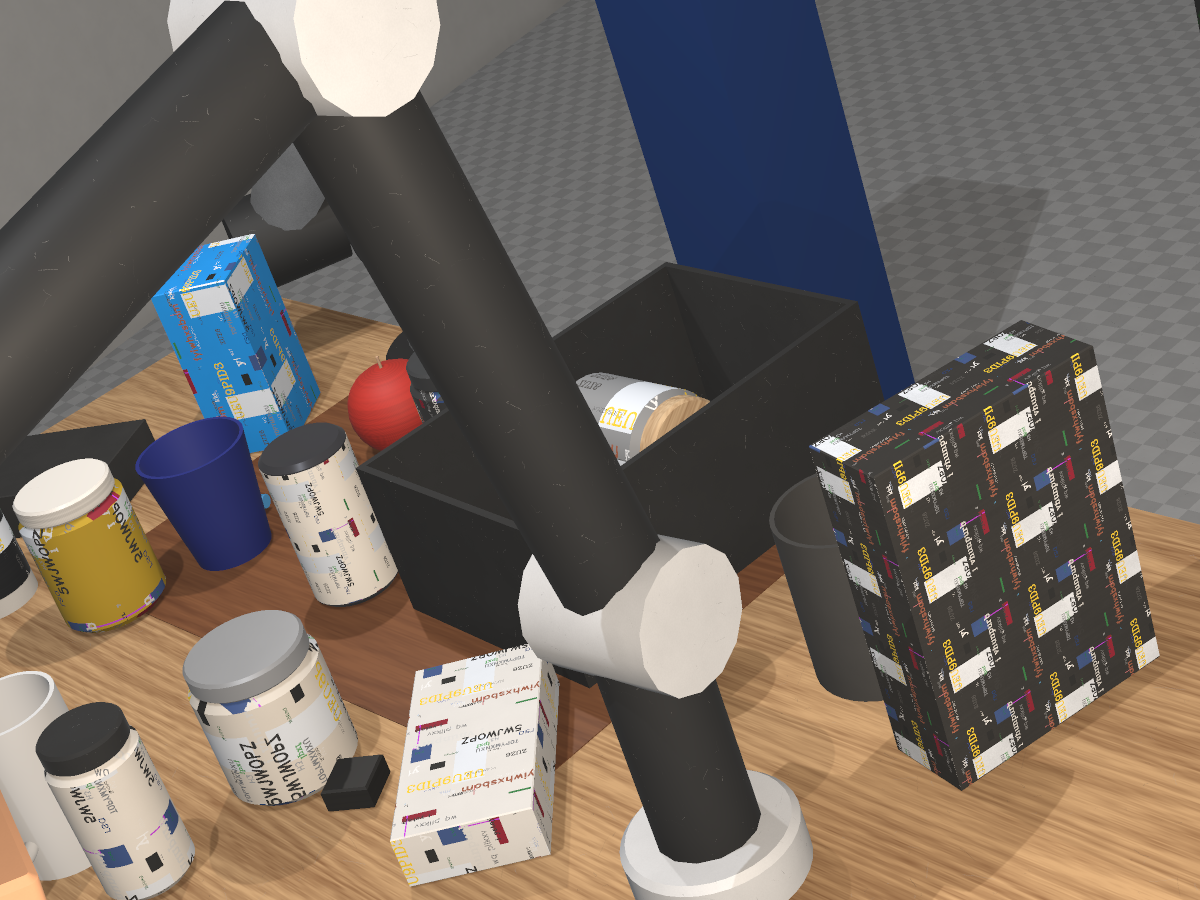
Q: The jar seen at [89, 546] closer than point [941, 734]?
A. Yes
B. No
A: B
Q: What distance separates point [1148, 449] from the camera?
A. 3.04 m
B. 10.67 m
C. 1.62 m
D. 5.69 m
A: A
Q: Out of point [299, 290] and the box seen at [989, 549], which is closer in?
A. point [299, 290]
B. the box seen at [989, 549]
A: B
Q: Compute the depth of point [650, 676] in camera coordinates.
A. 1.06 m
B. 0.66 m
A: A
